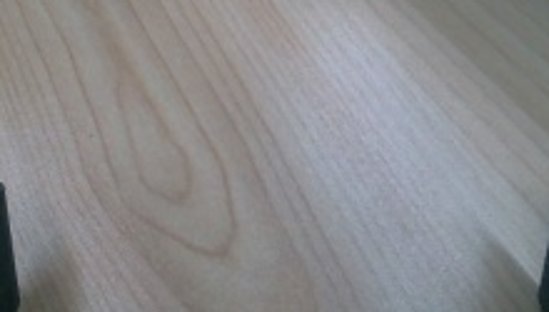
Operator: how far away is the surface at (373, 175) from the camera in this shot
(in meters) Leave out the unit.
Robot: 0.141
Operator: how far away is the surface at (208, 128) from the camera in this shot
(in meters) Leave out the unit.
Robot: 0.144
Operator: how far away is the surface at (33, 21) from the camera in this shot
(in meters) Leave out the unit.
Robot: 0.157
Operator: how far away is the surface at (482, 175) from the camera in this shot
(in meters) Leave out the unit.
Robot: 0.144
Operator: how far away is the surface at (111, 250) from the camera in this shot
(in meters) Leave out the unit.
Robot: 0.125
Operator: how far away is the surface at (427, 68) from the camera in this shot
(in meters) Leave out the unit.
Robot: 0.159
